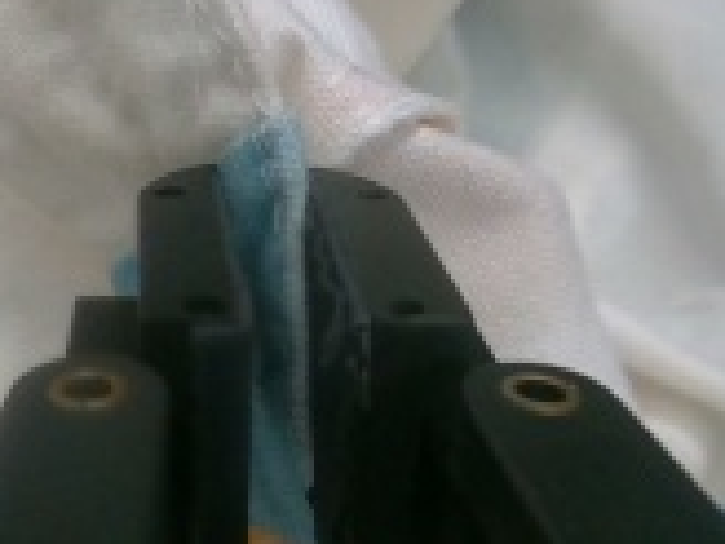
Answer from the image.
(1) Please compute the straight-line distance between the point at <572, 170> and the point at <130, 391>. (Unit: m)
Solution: 0.18 meters
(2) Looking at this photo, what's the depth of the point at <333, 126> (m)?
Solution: 0.13 meters
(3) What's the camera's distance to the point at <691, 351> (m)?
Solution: 0.22 meters
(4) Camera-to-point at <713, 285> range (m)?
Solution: 0.23 meters
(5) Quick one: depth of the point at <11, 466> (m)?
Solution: 0.07 meters
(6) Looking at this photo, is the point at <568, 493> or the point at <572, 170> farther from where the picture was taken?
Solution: the point at <572, 170>
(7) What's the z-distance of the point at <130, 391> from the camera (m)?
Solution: 0.08 meters
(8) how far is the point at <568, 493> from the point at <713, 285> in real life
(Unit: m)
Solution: 0.17 meters
